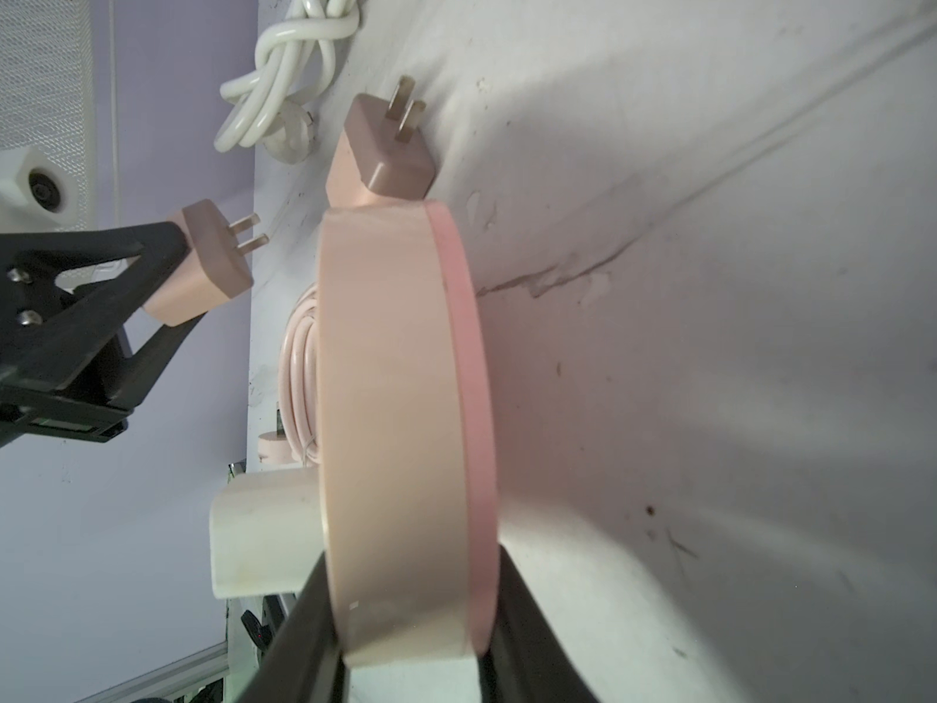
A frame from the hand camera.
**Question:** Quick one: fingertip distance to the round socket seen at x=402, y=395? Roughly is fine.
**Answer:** Approximately 5 cm.

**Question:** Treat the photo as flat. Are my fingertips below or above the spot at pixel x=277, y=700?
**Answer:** Above.

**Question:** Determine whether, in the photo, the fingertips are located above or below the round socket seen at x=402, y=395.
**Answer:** Below.

